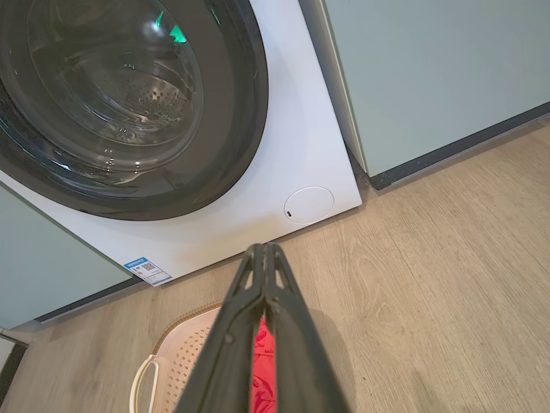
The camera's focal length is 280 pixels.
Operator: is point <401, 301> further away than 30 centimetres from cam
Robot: Yep.
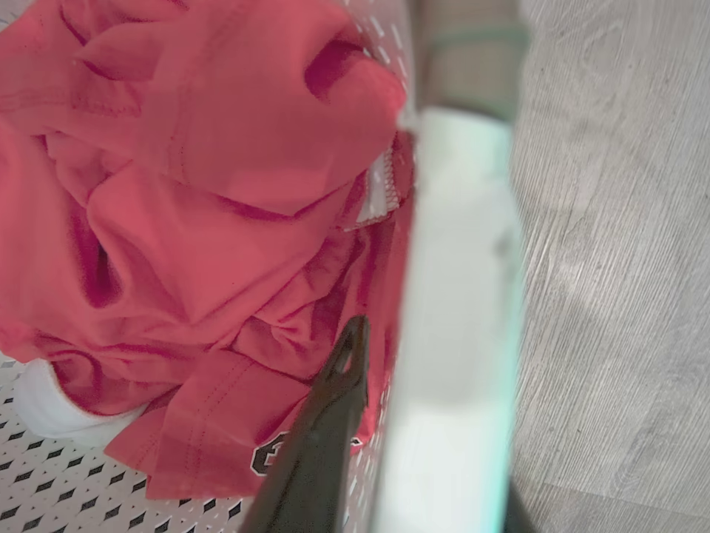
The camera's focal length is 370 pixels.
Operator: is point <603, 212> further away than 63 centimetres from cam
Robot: Nope.
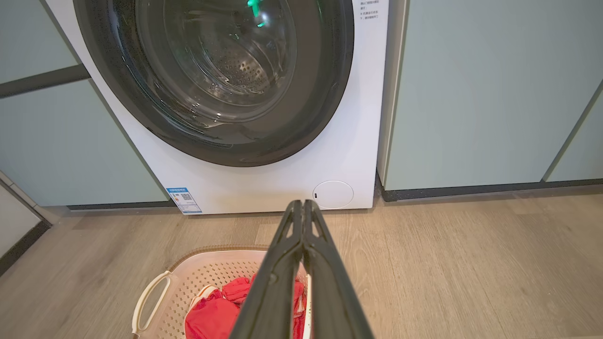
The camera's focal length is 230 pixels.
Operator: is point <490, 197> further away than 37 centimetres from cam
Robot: Yep.
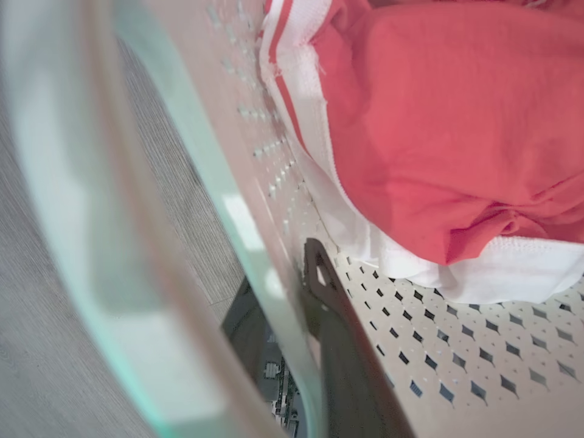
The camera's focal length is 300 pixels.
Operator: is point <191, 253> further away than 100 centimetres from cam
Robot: Nope.
